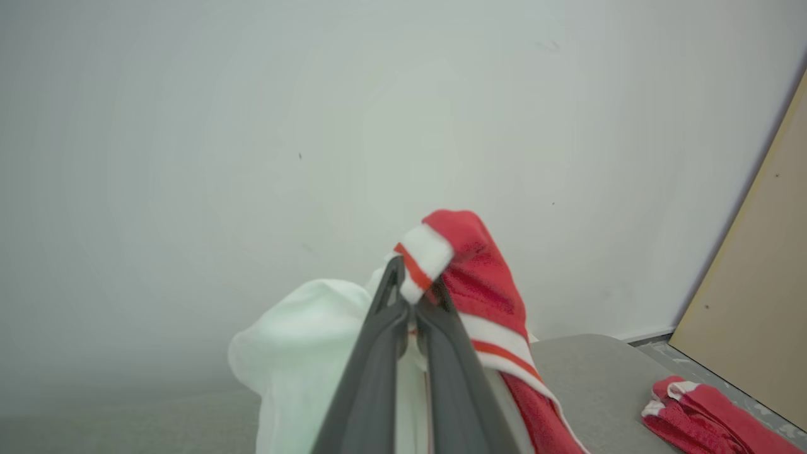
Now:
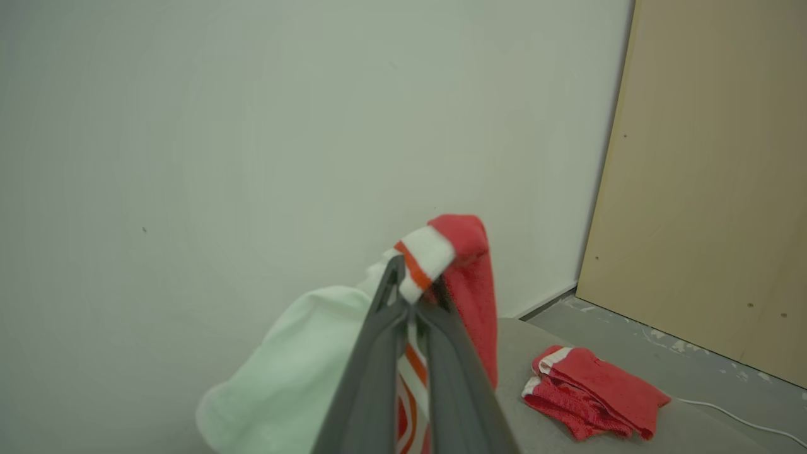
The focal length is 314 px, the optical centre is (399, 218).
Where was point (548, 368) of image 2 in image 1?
[680, 394]
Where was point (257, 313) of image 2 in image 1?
[360, 257]
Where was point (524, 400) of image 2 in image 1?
[644, 421]
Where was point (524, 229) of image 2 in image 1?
[635, 252]
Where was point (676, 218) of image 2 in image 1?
out of view
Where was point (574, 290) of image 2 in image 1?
[668, 336]
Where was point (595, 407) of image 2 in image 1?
[735, 449]
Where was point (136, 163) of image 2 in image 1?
[299, 82]
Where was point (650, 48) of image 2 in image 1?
out of view
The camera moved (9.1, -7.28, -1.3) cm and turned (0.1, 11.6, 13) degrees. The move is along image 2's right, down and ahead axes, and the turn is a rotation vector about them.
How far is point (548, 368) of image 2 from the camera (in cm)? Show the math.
Same point in image 1: (680, 394)
Lens distortion: too large to triangulate
Estimated depth ≈ 44.1 cm
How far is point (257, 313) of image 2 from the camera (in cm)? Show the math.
Same point in image 1: (360, 257)
Lens distortion: small
Corrected for the turn = (360, 257) rotated by (-0.1, -11.6, -13) degrees = (304, 275)
Disparity in x = 304 − 257 = 47 px
Pixels from centre = 304 − 399 = -95 px
Depth = (focal length × move right − pixels from centre × move ahead) ÷ disparity = (314 × 9.1 − (-95) × (-1.3)) ÷ 47 = (2857.4 − 123.5) ÷ 47 = 2733.9 ÷ 47 = 58.2 cm
